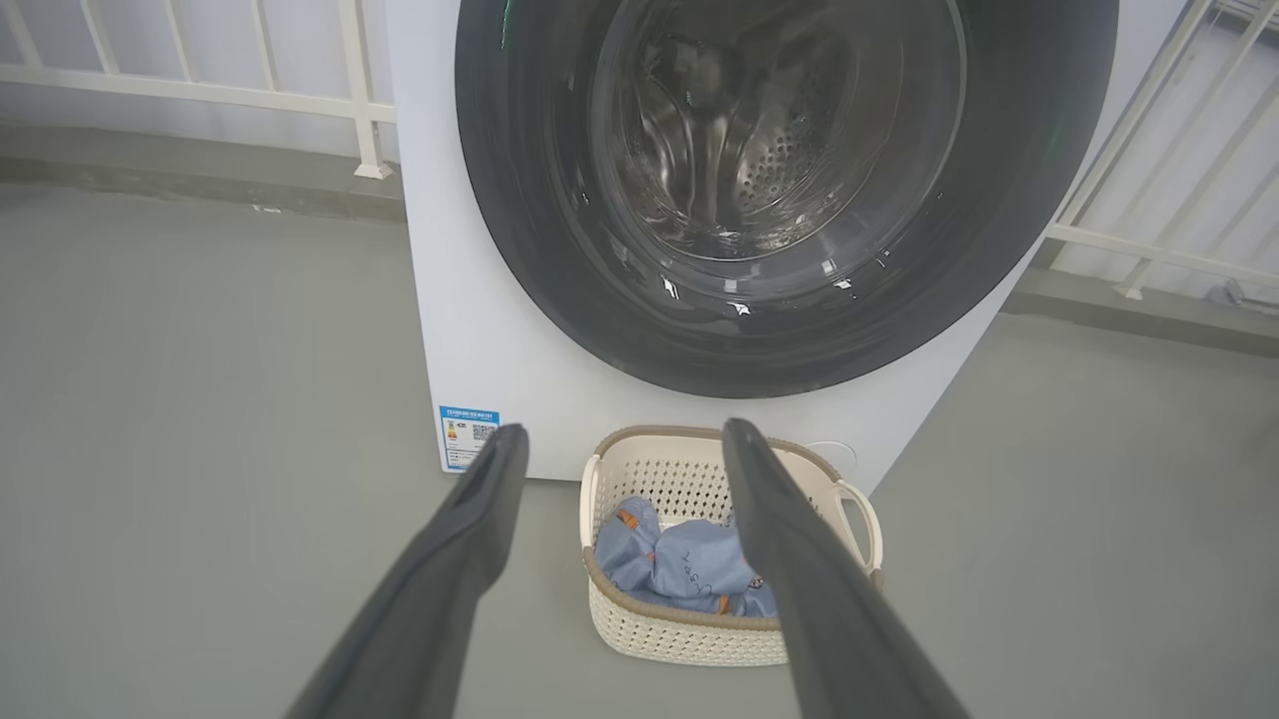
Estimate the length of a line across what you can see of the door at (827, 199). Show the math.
Actual size ≈ 45.0 cm
Opposite edges: (476, 199), (1060, 199)
Size in the image = 1060 − 476 = 584 px
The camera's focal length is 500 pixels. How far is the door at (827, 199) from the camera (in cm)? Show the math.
Distance from the camera = focal length × actual size / size in the image = 500 × 45.0 / 584 = 38.5 cm
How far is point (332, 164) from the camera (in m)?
1.07
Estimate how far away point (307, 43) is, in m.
0.86
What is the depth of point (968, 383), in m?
0.98
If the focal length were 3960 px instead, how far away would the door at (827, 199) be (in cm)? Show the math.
Distance from the camera = focal length × actual size / size in the image = 3960 × 45.0 / 584 = 305.1 cm
